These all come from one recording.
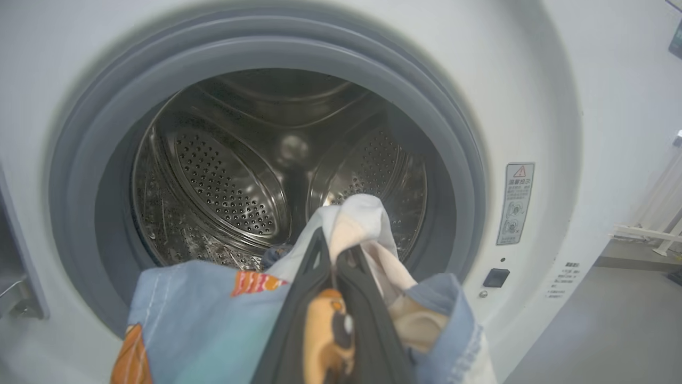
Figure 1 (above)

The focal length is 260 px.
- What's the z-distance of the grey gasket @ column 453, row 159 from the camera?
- 181 mm.
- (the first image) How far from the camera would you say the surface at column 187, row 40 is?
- 127 mm.
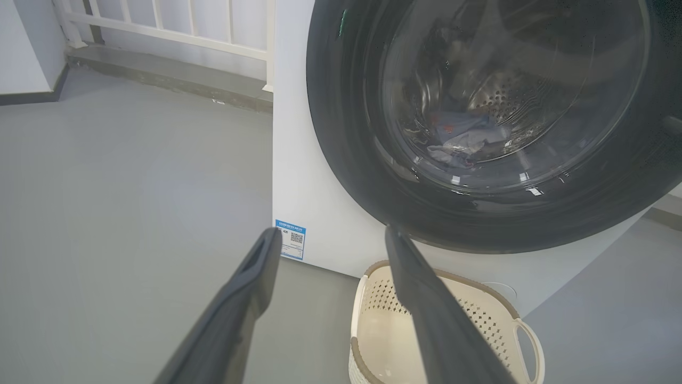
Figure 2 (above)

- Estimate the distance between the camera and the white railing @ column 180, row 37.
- 1043 mm.
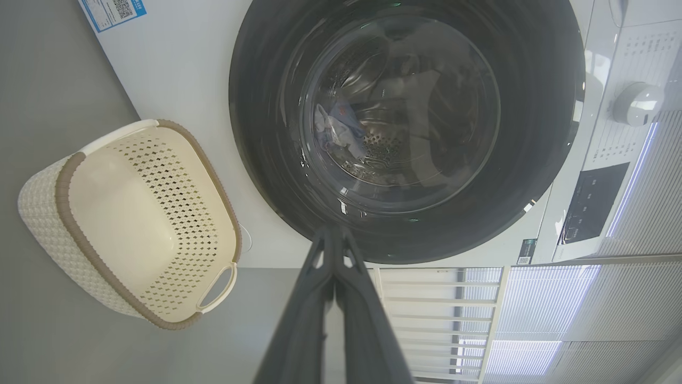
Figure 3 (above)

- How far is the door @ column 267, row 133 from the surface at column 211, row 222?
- 241 mm.
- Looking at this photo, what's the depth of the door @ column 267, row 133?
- 390 mm.
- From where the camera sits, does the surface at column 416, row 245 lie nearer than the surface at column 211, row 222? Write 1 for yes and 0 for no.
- 1
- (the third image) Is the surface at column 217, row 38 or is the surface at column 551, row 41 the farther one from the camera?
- The surface at column 217, row 38.
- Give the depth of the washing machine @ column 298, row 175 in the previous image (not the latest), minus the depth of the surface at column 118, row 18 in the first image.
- 332 mm.
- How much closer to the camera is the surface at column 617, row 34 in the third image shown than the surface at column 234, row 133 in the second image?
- 722 mm.
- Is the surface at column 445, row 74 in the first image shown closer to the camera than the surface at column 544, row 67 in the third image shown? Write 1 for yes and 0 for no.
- 1
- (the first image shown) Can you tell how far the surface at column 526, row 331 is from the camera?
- 270 mm.
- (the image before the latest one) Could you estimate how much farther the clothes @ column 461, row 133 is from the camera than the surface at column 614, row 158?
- 130 mm.
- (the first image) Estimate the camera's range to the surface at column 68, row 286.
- 173 mm.
